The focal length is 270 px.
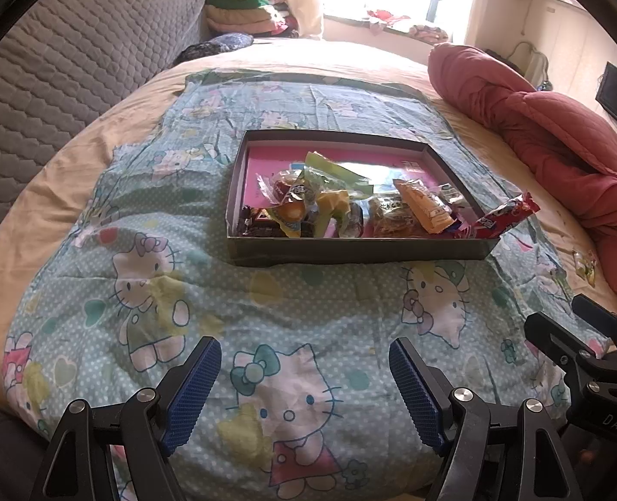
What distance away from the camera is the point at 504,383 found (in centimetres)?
16.9

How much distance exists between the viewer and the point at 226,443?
0.440ft

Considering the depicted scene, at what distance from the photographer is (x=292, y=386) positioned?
0.540 ft

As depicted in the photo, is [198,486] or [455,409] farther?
[198,486]

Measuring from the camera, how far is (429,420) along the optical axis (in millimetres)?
68

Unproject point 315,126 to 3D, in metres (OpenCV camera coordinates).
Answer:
(0.012, -0.225, 0.446)

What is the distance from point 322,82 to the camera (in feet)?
2.052

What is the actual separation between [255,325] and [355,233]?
12.4 cm

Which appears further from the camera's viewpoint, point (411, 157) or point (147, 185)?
point (411, 157)

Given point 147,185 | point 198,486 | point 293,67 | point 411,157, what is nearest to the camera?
point 198,486

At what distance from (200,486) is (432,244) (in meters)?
0.288

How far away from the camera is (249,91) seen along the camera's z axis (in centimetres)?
54.2

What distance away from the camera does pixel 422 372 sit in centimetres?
8.5

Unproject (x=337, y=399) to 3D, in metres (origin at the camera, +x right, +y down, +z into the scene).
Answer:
(0.020, 0.102, 0.162)

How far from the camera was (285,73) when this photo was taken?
60.8cm

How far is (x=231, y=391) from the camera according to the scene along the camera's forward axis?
0.159 m

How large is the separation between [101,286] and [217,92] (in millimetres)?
540

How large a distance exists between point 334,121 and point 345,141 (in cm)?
11.3

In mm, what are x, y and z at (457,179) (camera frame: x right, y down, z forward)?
(216, -107, 336)

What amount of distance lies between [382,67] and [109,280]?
3.938ft

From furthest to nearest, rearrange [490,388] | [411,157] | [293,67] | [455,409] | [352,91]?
[293,67] → [352,91] → [411,157] → [490,388] → [455,409]

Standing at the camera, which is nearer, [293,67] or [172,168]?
[172,168]

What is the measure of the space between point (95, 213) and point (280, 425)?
32.5cm
